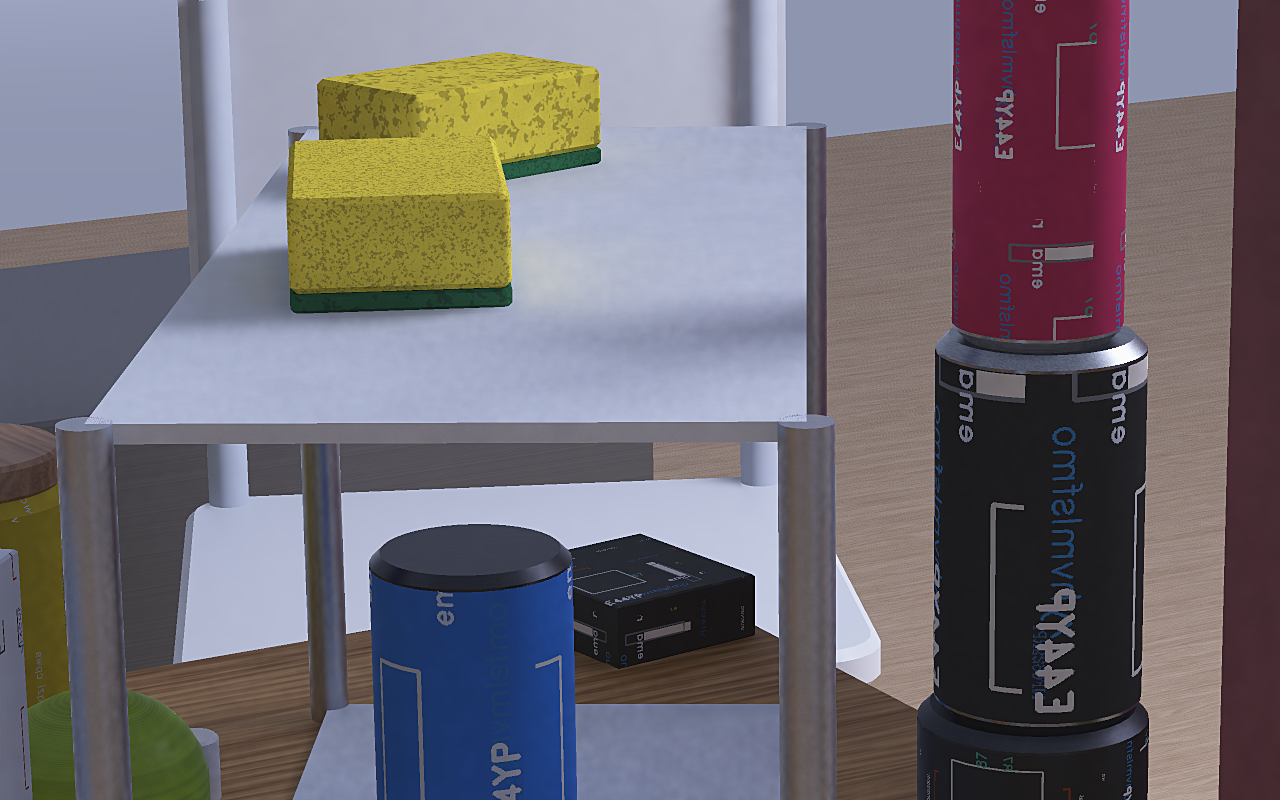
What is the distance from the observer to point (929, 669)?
3656 mm

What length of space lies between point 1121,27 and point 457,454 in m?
2.045

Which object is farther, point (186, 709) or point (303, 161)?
point (186, 709)

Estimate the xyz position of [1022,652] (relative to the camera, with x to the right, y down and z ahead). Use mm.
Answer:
(119, 78, 1132)

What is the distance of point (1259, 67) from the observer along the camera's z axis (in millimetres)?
1780

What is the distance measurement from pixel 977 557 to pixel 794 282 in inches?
4.15

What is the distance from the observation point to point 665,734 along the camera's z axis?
4.790 feet

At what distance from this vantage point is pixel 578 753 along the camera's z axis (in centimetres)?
144.0

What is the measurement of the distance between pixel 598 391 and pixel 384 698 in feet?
1.082

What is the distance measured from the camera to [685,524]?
252.2cm

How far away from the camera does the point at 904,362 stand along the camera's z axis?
16.135 feet

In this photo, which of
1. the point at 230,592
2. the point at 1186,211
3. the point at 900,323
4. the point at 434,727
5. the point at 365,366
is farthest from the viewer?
the point at 1186,211

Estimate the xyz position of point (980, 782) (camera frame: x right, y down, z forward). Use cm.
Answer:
(10.7, 12.0, 114.5)

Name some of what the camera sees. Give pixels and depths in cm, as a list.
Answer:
- box (655, 601): 156.3 cm

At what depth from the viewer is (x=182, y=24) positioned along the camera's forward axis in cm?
250.7

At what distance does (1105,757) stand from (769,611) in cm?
118.5

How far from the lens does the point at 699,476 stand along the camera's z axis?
14.349ft

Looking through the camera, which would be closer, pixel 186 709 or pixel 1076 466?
pixel 1076 466
